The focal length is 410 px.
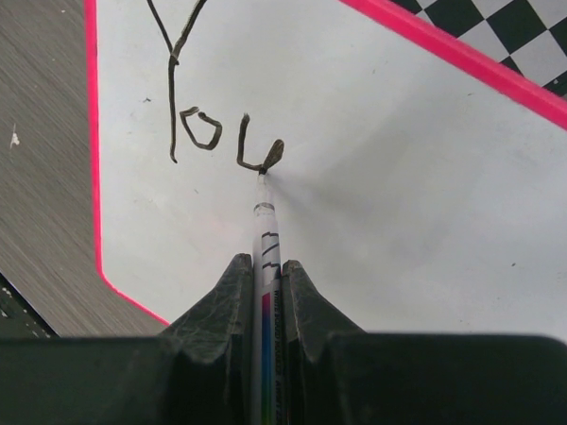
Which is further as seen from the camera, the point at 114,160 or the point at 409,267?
the point at 114,160

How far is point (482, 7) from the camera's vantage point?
1.108ft

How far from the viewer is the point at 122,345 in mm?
34

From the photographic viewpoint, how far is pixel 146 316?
1.226 ft

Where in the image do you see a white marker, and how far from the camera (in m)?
(264, 234), 0.145 m

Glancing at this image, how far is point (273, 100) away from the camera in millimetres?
161

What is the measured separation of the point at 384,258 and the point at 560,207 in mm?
73

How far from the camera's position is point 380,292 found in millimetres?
206

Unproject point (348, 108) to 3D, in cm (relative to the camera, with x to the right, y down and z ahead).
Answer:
(2.4, -3.8, 15.0)

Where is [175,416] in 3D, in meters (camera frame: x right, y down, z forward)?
(-0.012, 0.023, 0.045)

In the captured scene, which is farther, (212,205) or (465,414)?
(212,205)

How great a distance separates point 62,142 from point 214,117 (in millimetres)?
267

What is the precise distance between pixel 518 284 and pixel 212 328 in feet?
0.463

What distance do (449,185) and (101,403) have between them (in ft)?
0.480

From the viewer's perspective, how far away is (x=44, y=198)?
1.242 ft

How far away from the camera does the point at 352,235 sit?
190 millimetres

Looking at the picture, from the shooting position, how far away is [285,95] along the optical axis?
0.157m
